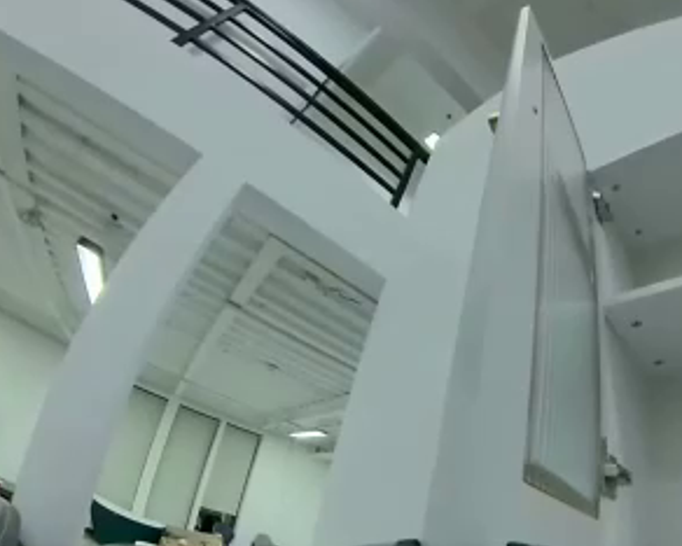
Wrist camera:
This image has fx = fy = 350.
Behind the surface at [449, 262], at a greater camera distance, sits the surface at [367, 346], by 0.21 m.
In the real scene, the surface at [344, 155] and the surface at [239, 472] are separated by 5.79 m, point to point.
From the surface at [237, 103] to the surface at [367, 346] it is 1.31 m.
